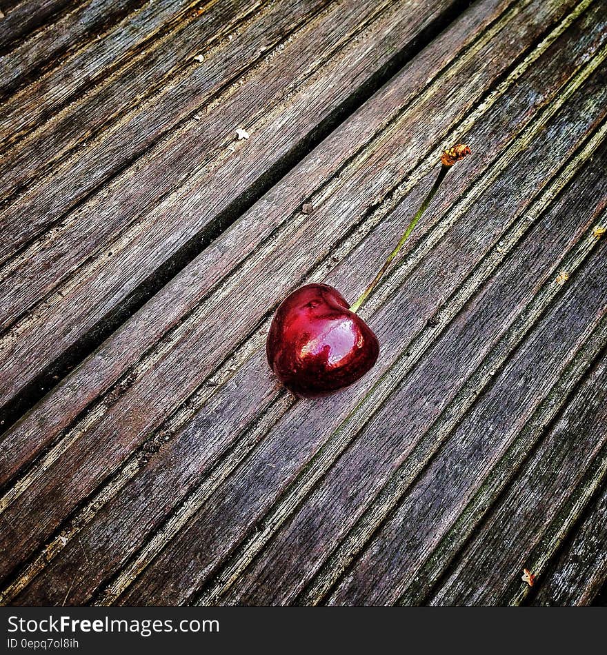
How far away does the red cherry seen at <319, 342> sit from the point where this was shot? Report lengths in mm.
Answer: 155
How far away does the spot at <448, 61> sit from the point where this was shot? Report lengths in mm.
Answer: 194
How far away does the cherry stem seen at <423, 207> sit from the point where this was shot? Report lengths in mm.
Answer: 164
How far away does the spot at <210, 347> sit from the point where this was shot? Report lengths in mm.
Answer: 172
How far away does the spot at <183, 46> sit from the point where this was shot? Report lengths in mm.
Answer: 190
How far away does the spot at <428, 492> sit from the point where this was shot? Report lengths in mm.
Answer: 170
